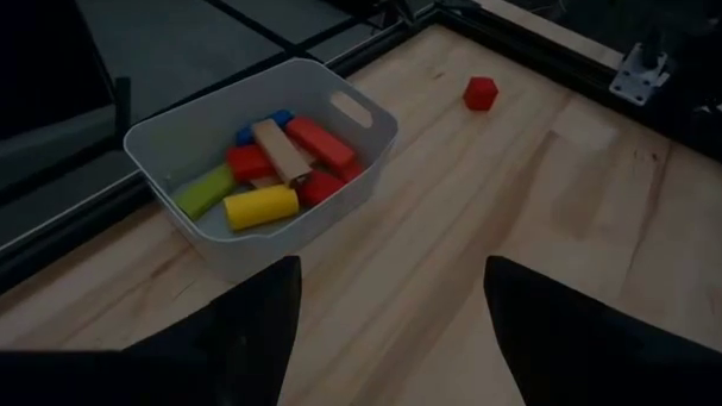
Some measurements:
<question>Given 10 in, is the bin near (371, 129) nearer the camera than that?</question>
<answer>no</answer>
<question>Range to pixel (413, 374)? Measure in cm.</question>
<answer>about 29.0 cm</answer>
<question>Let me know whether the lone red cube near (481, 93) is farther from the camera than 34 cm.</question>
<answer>yes</answer>
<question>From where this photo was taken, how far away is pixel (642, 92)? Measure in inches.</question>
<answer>about 21.4 in</answer>
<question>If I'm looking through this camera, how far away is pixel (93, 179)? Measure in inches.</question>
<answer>about 54.3 in</answer>
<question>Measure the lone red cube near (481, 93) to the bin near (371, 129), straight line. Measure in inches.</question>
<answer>about 7.8 in</answer>
